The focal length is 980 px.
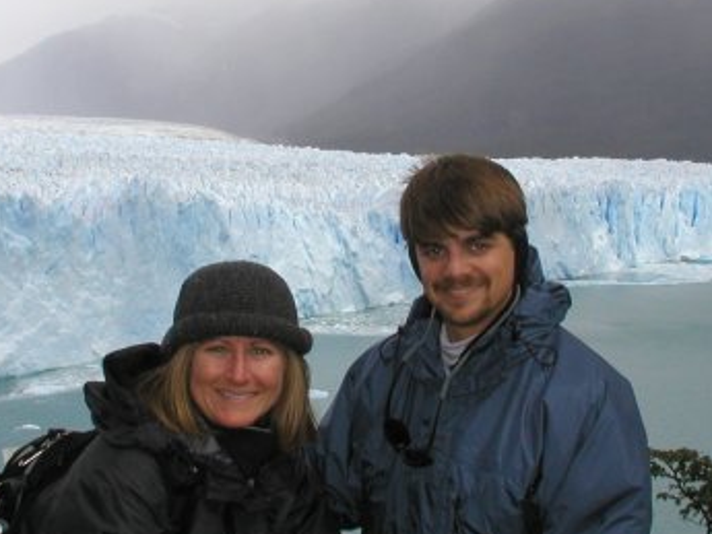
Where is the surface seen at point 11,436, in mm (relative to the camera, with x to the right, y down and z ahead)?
(-3012, 1486, 8592)

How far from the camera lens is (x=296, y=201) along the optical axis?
44.0 feet

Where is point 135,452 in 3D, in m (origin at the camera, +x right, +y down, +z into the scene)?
(-0.32, 0.27, 1.39)

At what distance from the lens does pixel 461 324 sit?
1561 millimetres

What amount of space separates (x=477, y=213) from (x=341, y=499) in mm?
515

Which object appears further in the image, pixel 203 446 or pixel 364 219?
pixel 364 219

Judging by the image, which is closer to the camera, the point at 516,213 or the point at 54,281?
the point at 516,213

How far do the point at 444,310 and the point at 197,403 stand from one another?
0.42 m

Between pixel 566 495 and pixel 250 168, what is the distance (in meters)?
13.9

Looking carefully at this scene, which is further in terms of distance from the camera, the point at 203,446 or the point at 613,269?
the point at 613,269

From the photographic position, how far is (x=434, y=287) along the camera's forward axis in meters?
1.56

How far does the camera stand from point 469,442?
1.43 meters

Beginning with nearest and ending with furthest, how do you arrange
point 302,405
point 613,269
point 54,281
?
point 302,405
point 54,281
point 613,269

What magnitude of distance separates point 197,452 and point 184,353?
171mm

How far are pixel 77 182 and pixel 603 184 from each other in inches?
345

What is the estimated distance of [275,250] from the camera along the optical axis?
1268cm

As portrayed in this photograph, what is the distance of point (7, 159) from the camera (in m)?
13.8

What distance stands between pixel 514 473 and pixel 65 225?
10484 mm

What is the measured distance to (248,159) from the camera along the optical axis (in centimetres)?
1627

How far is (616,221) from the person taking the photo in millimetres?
17205

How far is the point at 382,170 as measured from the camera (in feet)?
53.7

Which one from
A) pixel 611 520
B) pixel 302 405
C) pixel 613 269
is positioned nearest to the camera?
pixel 611 520

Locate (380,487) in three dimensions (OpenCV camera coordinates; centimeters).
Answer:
(4, 35, 152)
